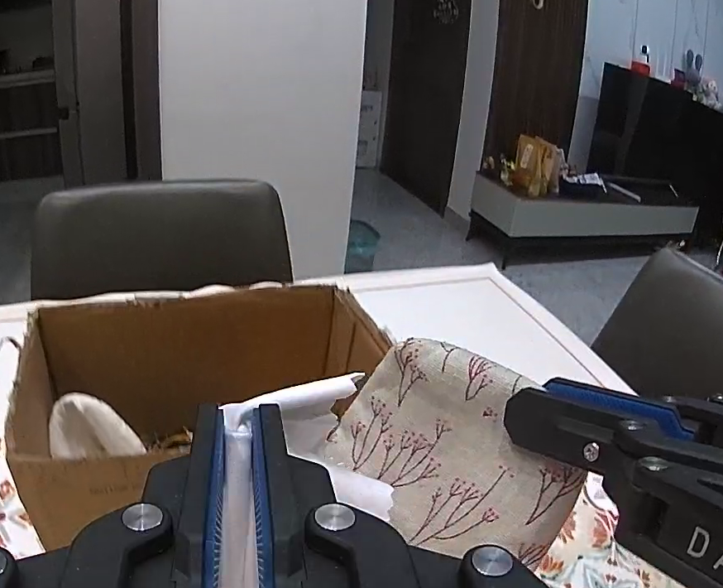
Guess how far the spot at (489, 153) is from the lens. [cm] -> It's about 264.3cm away.
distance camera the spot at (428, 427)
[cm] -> The depth is 16.2cm.
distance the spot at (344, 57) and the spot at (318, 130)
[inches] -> Roughly 9.2in in a straight line.
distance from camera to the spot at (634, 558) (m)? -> It's 0.365m away.
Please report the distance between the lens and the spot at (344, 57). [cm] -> Maybe 136.4cm.
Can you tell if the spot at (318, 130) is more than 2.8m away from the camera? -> No.
